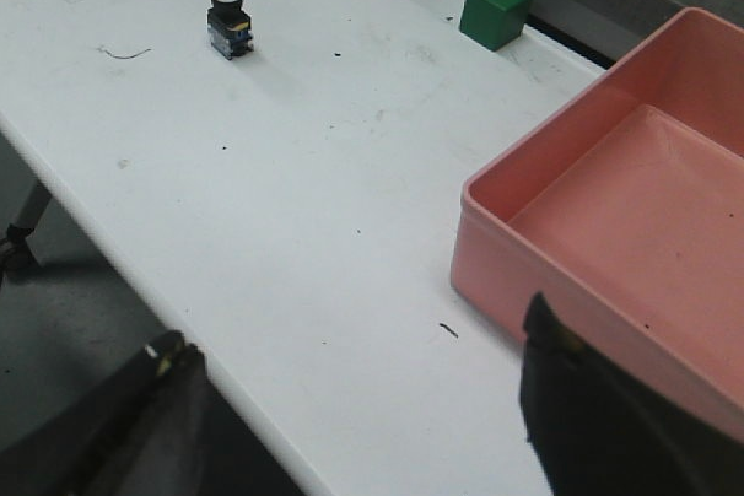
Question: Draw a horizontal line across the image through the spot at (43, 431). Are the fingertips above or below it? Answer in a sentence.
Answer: The fingertips appear above the spot at (43, 431) in the image.

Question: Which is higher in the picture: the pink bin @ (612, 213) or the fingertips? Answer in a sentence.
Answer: In the picture, the pink bin @ (612, 213) appears higher than the fingertips.

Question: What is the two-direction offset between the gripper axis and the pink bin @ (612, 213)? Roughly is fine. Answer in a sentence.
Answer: Move the gripper 208 millimetres right and 109 millimetres down.

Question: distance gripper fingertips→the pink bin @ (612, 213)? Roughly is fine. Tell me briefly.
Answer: Estimated at 432 millimetres.

